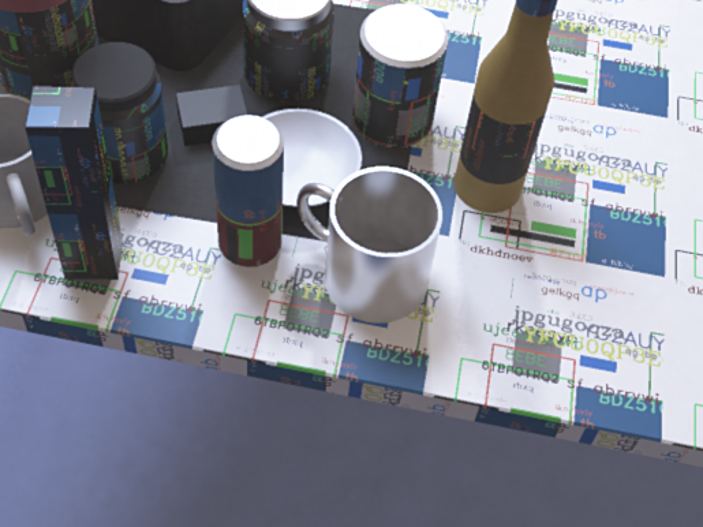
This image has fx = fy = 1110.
### Estimate how far from the lens the can at column 399, row 75 is. Use a full sentence.
The can at column 399, row 75 has a depth from the camera of 912 mm.

### Give me the depth of the bottle at column 509, row 101. Use a full sentence.
By my estimate, the bottle at column 509, row 101 is 844 mm from the camera.

### camera to the point at column 60, row 92 longer than camera to the point at column 391, row 15?
no

### Depth of the jar at column 287, row 32 from the viewer? Use a full sentence.
The depth at the jar at column 287, row 32 is 940 mm.

### Can you tell how far the point at column 98, row 96 is from the camera? Use a full sentence.
The camera is separated from the point at column 98, row 96 by 863 mm.

### What depth would a depth sensor at the camera report for the point at column 59, row 78? Use a full sentence.
The camera's distance to the point at column 59, row 78 comes out to 908 mm.

### The jar at column 287, row 32 to the bottle at column 509, row 101, how far? Use a full sentence.
The 3D distance between the jar at column 287, row 32 and the bottle at column 509, row 101 comes to 214 mm.

### Give me the depth of the point at column 305, row 160. Use a full sentence.
Looking through the camera, the point at column 305, row 160 is about 972 mm away.

